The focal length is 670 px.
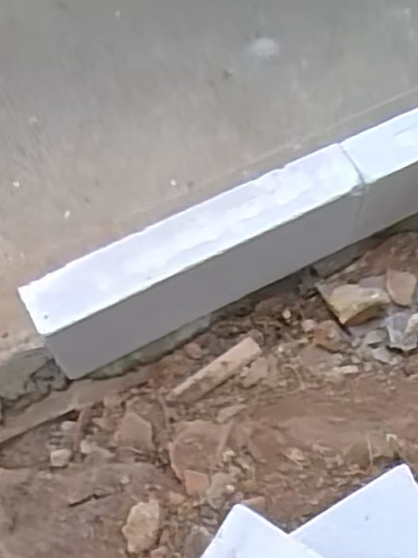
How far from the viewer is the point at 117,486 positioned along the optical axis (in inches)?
35.77

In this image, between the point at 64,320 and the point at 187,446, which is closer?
the point at 187,446

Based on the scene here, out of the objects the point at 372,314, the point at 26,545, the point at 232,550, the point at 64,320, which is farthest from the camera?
the point at 372,314

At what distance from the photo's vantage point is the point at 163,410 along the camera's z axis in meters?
1.152

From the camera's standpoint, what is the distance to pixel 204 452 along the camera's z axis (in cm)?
92.2

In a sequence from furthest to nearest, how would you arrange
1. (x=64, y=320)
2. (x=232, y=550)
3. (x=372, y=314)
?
(x=372, y=314)
(x=64, y=320)
(x=232, y=550)

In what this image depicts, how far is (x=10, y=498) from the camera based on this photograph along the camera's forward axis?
942 mm

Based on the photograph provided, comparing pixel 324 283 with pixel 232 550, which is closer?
pixel 232 550

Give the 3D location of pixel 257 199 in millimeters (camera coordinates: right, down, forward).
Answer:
(82, -125, 1127)

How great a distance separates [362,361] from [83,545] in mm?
558

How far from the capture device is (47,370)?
3.907 feet

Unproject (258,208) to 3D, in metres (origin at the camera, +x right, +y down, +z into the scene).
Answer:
(0.082, -0.110, 1.113)

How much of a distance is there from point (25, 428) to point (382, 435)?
61.6 centimetres

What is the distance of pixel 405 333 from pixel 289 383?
21.6 cm

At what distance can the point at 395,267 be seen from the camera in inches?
51.35

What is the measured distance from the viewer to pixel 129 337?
3.762ft

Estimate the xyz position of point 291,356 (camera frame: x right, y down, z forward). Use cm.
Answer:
(14.5, 13.6, 116.2)

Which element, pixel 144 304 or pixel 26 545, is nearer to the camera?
pixel 26 545

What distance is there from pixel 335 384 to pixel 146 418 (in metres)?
0.324

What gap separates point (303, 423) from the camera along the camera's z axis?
0.978 metres

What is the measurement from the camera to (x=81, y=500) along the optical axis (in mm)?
906

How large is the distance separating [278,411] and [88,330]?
1.106 ft

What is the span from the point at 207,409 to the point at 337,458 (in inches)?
12.81
